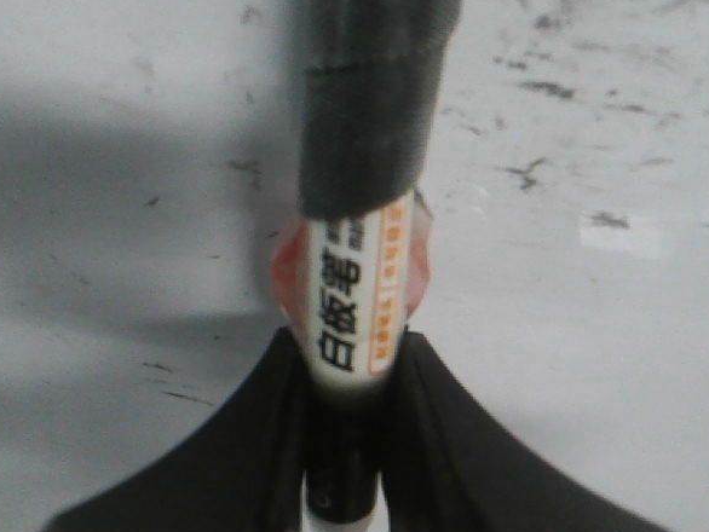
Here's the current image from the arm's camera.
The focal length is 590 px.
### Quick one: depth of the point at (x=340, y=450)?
10.6 cm, roughly.

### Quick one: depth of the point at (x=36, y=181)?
11.8 cm, roughly.

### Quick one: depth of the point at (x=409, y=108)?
7.5 cm, roughly.

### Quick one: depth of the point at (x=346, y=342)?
9.2 cm, roughly.

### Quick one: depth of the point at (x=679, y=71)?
9.6 cm, roughly.

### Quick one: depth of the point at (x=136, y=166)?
11.3 cm, roughly.

